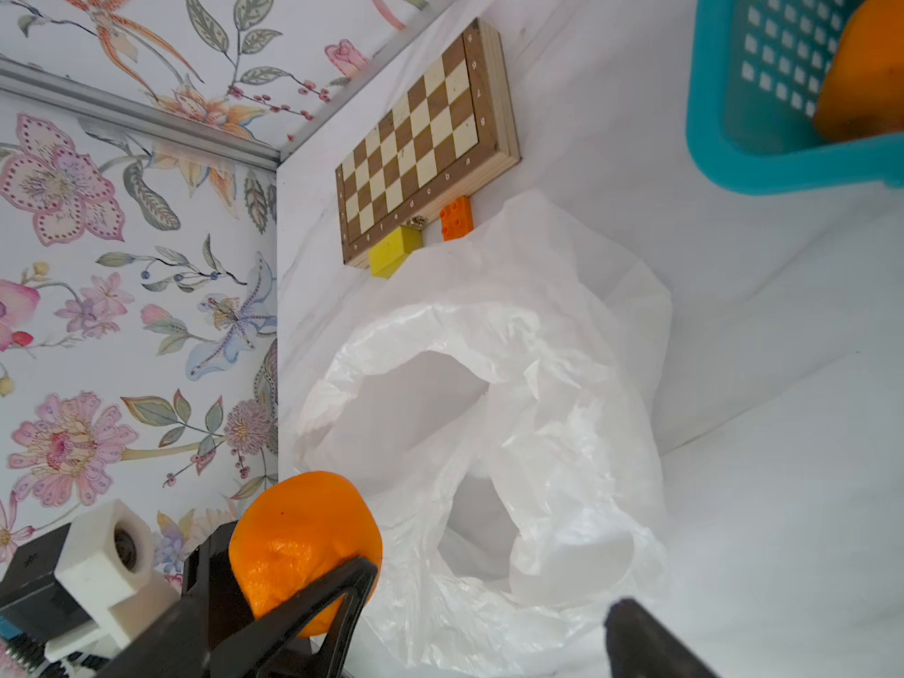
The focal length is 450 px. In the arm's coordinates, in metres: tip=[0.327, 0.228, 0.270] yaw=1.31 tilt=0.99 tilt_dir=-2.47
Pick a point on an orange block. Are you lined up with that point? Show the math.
Orange block: pixel (456, 217)
Where the gripper would land, going straight down: (651, 517)
Offset right in the picture ≈ -0.215 m
Offset up in the picture ≈ 0.204 m
Picture right, in the arm's axes = (cos(yaw), sin(yaw)) = (cos(1.31), sin(1.31)) = (0.258, 0.966)
Picture up, in the arm's axes = (-sin(yaw), cos(yaw)) = (-0.966, 0.258)
Move = offset right × picture right + offset up × picture up = -0.215 × (0.258, 0.966) + 0.204 × (-0.966, 0.258) = (-0.253, -0.155) m
Goal = tip + move = (0.327, 0.228) + (-0.253, -0.155) = (0.074, 0.073) m
Distance to move = √((-0.253)² + (-0.155)²) = 0.297 m
Lined up (within 0.02 m)? 0.297 ≥ 0.02, so no
